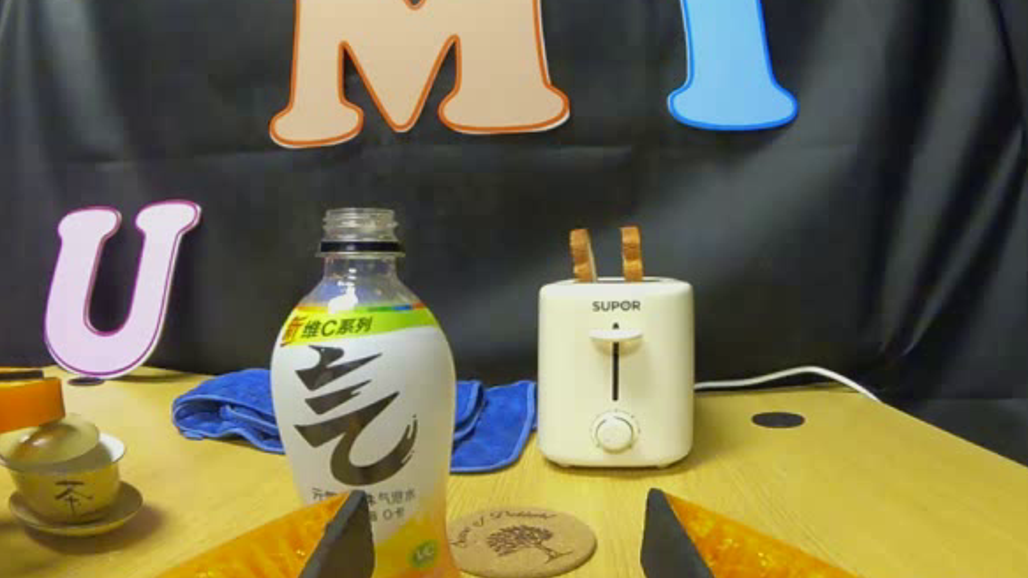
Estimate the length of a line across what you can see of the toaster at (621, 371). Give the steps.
True size ≈ 13.0 cm
Opposite edges: (538, 371), (692, 371)
Size in the image = 692 - 538 = 154 px
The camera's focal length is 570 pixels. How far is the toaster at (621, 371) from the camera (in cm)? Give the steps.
Distance = focal length × true size / size in the image = 570 × 13.0 / 154 = 48.1 cm
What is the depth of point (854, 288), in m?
0.719
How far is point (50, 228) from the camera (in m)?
0.773
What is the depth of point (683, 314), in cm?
45.0
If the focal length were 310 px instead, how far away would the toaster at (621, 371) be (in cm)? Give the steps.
Distance = focal length × true size / size in the image = 310 × 13.0 / 154 = 26.2 cm
